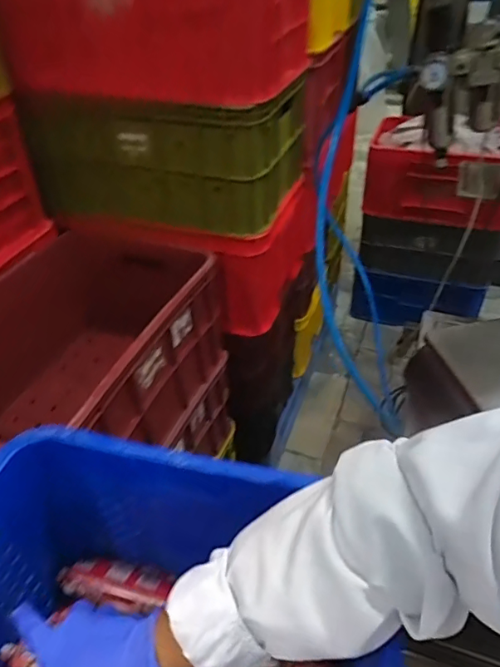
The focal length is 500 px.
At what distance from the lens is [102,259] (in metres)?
1.02

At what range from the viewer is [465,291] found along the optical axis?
1.78 m

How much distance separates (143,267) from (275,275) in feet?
0.90

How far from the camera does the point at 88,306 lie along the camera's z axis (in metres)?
1.09

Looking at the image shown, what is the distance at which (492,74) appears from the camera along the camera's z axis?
0.68 meters

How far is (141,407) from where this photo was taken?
0.79 m

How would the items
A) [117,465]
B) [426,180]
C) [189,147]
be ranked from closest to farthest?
[117,465], [189,147], [426,180]

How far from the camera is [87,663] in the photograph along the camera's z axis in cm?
34.4

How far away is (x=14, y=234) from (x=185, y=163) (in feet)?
1.13

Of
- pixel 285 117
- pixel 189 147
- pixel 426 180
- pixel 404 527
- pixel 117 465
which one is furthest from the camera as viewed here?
pixel 426 180

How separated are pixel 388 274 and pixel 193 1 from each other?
1314 millimetres

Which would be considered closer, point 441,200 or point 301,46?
point 301,46

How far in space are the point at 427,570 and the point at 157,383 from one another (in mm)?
600

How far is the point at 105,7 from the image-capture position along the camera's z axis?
0.78 metres

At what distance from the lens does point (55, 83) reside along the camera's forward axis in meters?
0.90

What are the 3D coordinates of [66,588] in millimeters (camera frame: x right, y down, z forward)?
(-192, 266, 518)

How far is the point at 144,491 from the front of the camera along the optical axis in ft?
1.55

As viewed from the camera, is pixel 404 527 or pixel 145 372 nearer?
pixel 404 527

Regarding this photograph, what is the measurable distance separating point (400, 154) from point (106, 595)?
1.52 metres

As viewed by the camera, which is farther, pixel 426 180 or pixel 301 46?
pixel 426 180

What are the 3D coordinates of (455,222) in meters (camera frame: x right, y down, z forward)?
(0.719, -0.388, 1.732)

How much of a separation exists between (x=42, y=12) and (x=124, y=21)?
0.444ft

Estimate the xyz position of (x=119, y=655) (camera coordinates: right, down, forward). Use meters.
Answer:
(-0.089, 0.218, 0.335)
